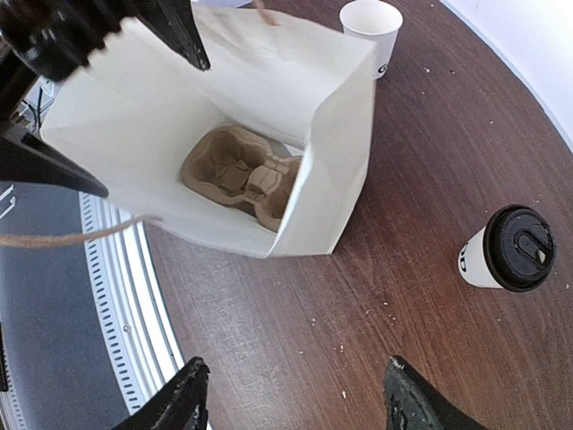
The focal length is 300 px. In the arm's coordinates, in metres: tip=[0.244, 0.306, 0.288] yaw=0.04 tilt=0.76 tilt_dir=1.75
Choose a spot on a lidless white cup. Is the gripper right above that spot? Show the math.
Lidless white cup: pixel (372, 23)
Going straight down, the gripper lands at: (326, 332)
Gap right in the image: about 0.097 m
Gap up in the image: about 0.403 m
Image right, in the arm's axes = (cos(yaw), sin(yaw)) = (cos(0.04), sin(0.04)) = (0.999, 0.040)
Image up, in the arm's axes = (-sin(yaw), cos(yaw)) = (-0.040, 0.999)
Move = gap right * image right + gap up * image up = 0.097 * (0.999, 0.040) + 0.403 * (-0.040, 0.999) = (0.081, 0.406) m
Target = tip + move = (0.244, 0.306) + (0.081, 0.406) = (0.325, 0.712) m
Length of the move = sqrt(0.081^2 + 0.406^2) = 0.414 m
Lined up (within 0.02 m)? 0.414 >= 0.02, so no
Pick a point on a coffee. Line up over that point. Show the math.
Coffee: pixel (518, 249)
Going straight down, the gripper lands at: (326, 332)
Gap right in the image: about 0.194 m
Gap up in the image: about 0.062 m
Image right, in the arm's axes = (cos(yaw), sin(yaw)) = (cos(0.04), sin(0.04)) = (0.999, 0.040)
Image up, in the arm's axes = (-sin(yaw), cos(yaw)) = (-0.040, 0.999)
Move = gap right * image right + gap up * image up = 0.194 * (0.999, 0.040) + 0.062 * (-0.040, 0.999) = (0.191, 0.070) m
Target = tip + move = (0.244, 0.306) + (0.191, 0.070) = (0.435, 0.376) m
Length of the move = sqrt(0.191^2 + 0.070^2) = 0.203 m
Lined up before moving (within 0.02 m)? 0.203 >= 0.02, so no
